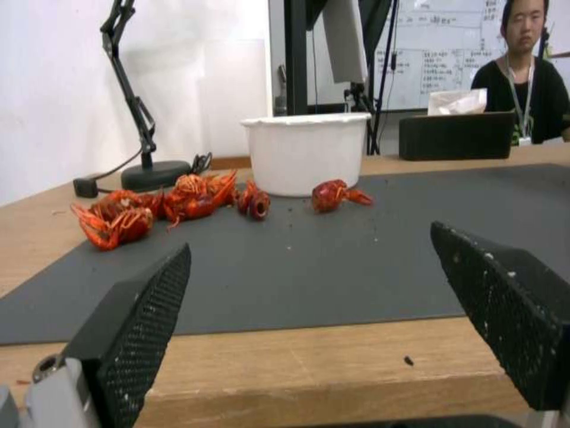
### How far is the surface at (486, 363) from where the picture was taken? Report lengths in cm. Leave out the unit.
15.9

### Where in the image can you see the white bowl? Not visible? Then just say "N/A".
(306, 151)

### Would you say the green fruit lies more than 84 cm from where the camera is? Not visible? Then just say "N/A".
N/A

